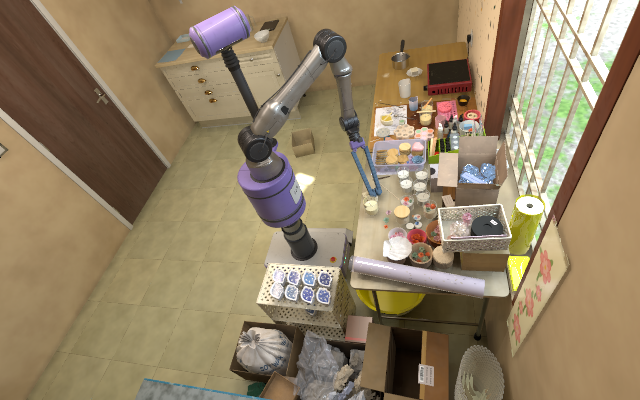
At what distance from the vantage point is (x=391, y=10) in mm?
3276

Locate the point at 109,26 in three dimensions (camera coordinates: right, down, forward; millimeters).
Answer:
(-1958, -1614, 3164)

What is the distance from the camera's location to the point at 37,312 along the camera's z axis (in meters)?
2.53

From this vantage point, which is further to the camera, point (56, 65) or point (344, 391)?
point (56, 65)

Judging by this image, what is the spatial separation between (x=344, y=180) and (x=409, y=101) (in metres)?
1.02

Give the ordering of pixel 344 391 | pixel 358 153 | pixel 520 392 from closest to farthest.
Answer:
1. pixel 520 392
2. pixel 344 391
3. pixel 358 153

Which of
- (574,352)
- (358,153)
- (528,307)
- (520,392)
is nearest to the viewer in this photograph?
(574,352)

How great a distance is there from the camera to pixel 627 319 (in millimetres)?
585

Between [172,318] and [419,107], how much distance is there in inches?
93.34

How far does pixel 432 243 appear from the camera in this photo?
1.58m

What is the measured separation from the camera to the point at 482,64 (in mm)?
1955

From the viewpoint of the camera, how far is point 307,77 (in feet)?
5.03

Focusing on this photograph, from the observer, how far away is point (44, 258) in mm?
2587

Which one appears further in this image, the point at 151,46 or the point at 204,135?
the point at 204,135

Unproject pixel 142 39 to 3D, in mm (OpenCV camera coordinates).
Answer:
(-1844, -1668, 3534)

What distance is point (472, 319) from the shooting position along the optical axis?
2064 mm

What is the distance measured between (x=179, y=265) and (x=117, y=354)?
76.1 cm

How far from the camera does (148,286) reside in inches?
111.78

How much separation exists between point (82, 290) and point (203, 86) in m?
2.26

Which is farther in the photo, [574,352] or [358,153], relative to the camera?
[358,153]

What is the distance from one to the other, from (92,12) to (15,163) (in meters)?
1.52

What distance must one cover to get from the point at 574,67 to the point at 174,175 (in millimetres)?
3604

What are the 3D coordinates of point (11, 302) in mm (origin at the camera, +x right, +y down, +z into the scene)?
(-2156, 716, 2377)
